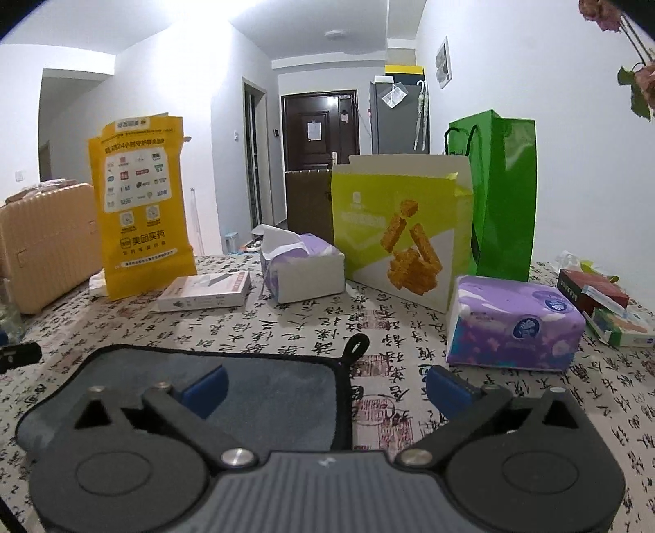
**does the point at (267, 172) sit closer to the lens than the green bag seen at (500, 193) does
Write 1 for yes and 0 for no.**
0

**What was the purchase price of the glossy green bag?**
The photo cannot show that.

**Estimate, in the real 3D scene, the distance from the spot seen at (246, 377) to the lime carton seen at (401, 230). I need it in centimeters.**
Roughly 25.4cm.

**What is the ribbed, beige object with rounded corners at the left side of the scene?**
A suitcase.

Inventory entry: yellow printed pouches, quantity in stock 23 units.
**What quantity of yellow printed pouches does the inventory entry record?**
23 units.

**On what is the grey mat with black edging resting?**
The grey mat is resting on the table covered with a calligraphy-patterned cloth.

